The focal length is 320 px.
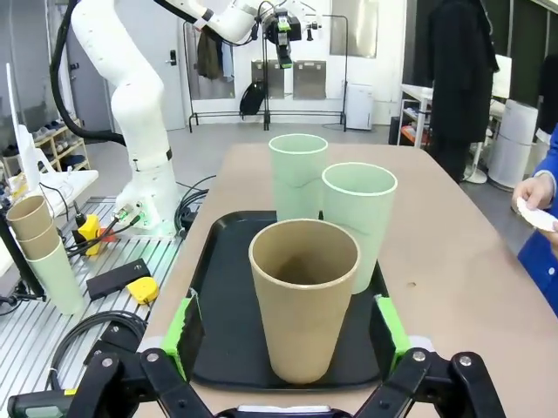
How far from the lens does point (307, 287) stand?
0.670ft

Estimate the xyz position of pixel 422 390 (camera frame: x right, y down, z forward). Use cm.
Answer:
(4.5, 5.6, 8.5)

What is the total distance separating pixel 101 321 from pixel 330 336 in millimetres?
490

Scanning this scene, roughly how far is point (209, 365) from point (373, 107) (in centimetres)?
419.7

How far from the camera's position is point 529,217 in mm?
408

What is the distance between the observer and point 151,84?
0.640 m

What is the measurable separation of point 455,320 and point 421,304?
54mm

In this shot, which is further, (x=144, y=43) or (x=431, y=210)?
(x=144, y=43)

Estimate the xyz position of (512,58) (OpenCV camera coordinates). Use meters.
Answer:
(3.362, -2.332, 3.361)

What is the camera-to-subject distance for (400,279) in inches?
17.11

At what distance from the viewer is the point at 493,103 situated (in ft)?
8.821

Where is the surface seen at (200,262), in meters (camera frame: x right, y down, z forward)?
(-0.122, 0.067, 0.454)

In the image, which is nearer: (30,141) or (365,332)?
(365,332)

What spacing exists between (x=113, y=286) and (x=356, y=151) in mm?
709

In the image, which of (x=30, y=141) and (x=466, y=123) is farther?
(x=466, y=123)

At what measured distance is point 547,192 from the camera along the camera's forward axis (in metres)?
0.432

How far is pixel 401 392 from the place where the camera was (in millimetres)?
73

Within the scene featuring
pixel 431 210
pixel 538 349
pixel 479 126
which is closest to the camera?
pixel 538 349

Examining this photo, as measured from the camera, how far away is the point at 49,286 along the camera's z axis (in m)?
0.487

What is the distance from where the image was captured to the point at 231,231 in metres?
0.537

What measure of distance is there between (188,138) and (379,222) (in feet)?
12.272

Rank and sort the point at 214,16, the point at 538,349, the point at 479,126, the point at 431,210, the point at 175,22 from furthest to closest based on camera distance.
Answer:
1. the point at 175,22
2. the point at 479,126
3. the point at 214,16
4. the point at 431,210
5. the point at 538,349

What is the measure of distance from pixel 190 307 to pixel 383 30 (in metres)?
4.304
